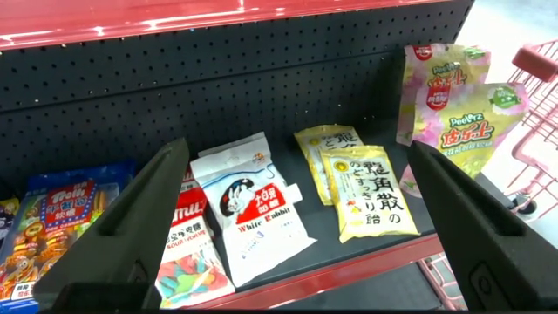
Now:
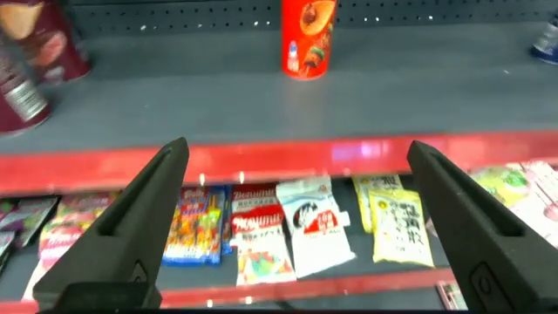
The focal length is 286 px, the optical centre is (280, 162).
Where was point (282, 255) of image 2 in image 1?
[209, 260]
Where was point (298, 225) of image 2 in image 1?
[228, 212]
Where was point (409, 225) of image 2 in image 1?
[379, 187]
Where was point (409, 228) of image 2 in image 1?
[380, 191]
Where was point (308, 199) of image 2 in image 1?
[239, 174]
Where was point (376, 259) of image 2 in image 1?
[344, 239]
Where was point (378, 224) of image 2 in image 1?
[340, 193]
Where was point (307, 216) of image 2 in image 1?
[240, 198]
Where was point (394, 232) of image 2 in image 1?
[362, 199]
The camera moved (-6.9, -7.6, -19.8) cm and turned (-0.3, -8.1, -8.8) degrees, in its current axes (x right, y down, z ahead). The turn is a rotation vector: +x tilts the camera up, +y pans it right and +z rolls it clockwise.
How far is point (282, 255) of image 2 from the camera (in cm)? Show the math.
Match in image 1: (209, 260)
Lens distortion: small
Corrected for the turn = (209, 260) rotated by (0.3, 8.1, 8.8) degrees = (237, 247)
Parallax in x = 237 - 282 = -45 px
Pixels from centre = 237 - 280 = -43 px
Depth = (focal length * move right - pixels from centre * move ahead) / parallax = (286 * (-6.9) - (-43) * (-19.8)) / (-45) = (-1973.4 - 851.4) / (-45) = -2824.8 / (-45) = 62.8 cm
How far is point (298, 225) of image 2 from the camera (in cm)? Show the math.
Match in image 1: (228, 212)
Lens distortion: small
Corrected for the turn = (228, 212) rotated by (0.3, 8.1, 8.8) degrees = (262, 204)
Parallax in x = 262 - 298 = -36 px
Pixels from centre = 262 - 280 = -18 px
Depth = (focal length * move right - pixels from centre * move ahead) / parallax = (286 * (-6.9) - (-18) * (-19.8)) / (-36) = (-1973.4 - 356.4) / (-36) = -2329.8 / (-36) = 64.7 cm
